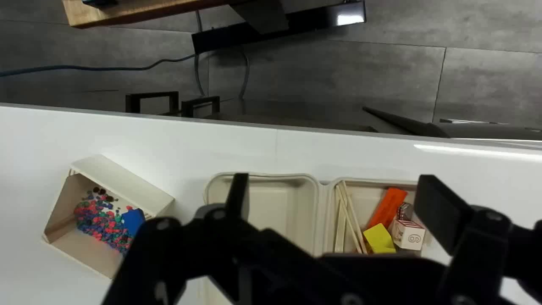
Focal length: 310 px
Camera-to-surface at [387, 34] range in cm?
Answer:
Approximately 109.8 cm.
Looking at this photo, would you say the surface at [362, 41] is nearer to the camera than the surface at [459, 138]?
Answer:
Nope.
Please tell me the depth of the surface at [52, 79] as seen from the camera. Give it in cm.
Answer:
Approximately 129.2 cm.
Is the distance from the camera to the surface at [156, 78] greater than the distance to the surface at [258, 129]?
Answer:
Yep.
